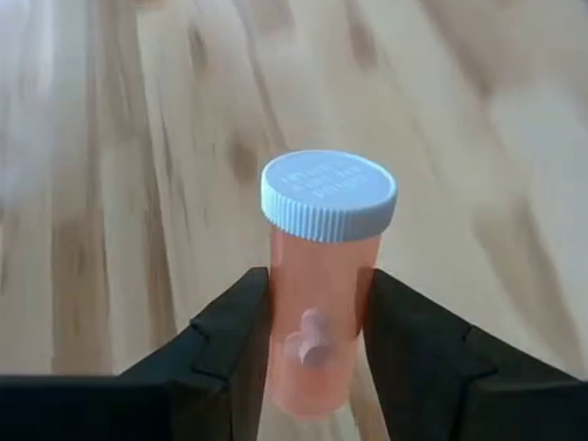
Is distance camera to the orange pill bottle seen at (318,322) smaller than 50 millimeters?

no

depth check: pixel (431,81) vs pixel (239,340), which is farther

pixel (431,81)

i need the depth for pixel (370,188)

92 millimeters

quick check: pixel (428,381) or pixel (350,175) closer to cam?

pixel (428,381)

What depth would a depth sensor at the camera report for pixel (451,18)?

318 millimeters

